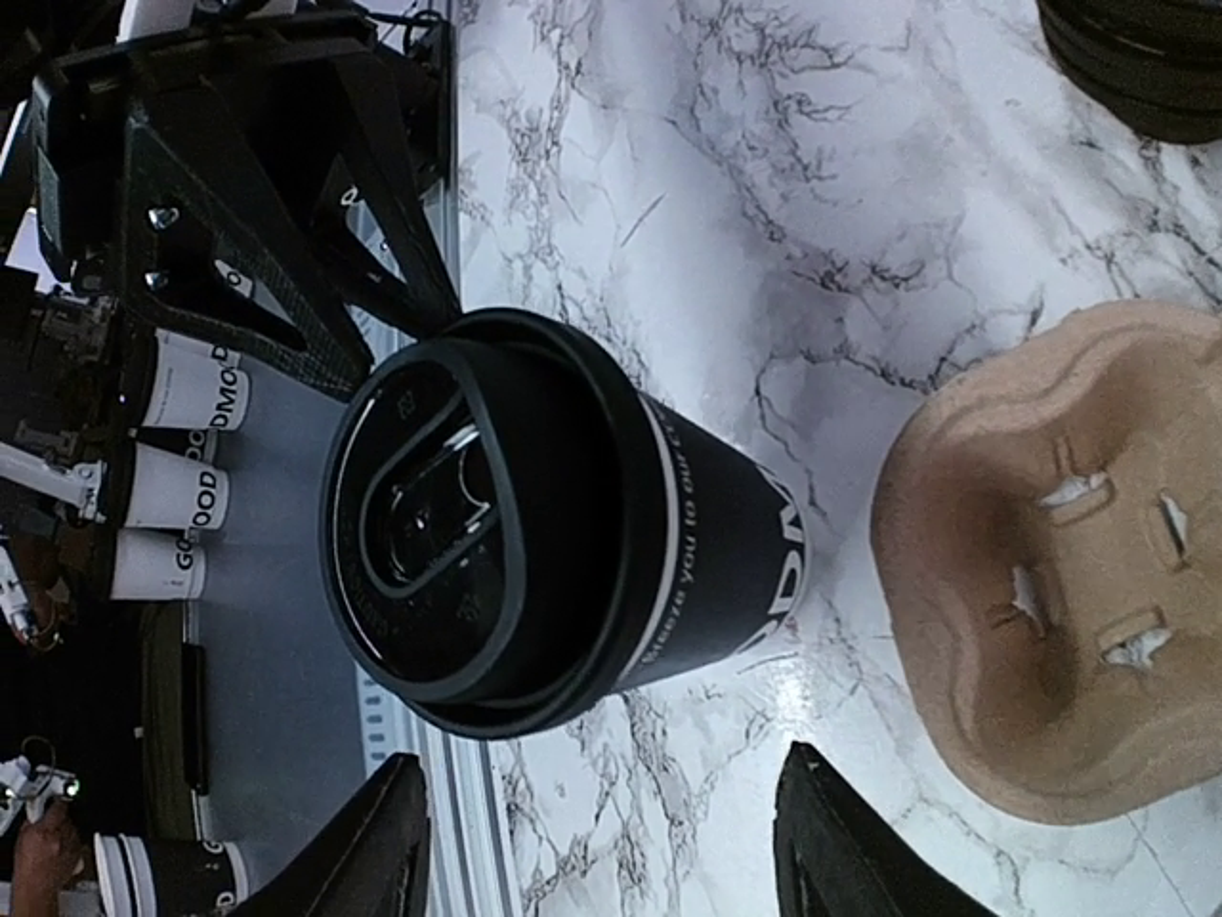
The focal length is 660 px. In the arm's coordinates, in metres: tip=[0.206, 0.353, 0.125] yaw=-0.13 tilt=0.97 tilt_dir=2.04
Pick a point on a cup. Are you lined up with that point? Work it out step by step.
Cup: pixel (545, 545)
Spot straight below the gripper: (845, 711)
Error right in the image ~ -0.004 m
Error up in the image ~ 0.039 m
Image right, in the arm's axes = (cos(yaw), sin(yaw)) = (cos(-0.13), sin(-0.13)) = (0.992, -0.130)
Image up, in the arm's axes = (-sin(yaw), cos(yaw)) = (0.130, 0.992)
Move = error right * image right + error up * image up = -0.004 * (0.992, -0.130) + 0.039 * (0.130, 0.992) = (0.001, 0.039) m
Goal = tip + move = (0.206, 0.353) + (0.001, 0.039) = (0.207, 0.392) m
Distance to move = sqrt(0.001**2 + 0.039**2) = 0.039 m
Lined up (within 0.02 m)? 0.039 >= 0.02, so no
